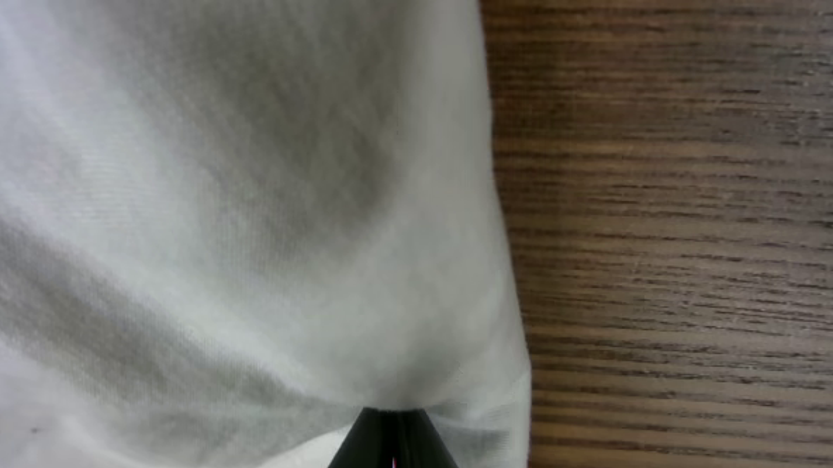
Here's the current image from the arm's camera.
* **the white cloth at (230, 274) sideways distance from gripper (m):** 0.03 left
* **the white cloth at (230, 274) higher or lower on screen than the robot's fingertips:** higher
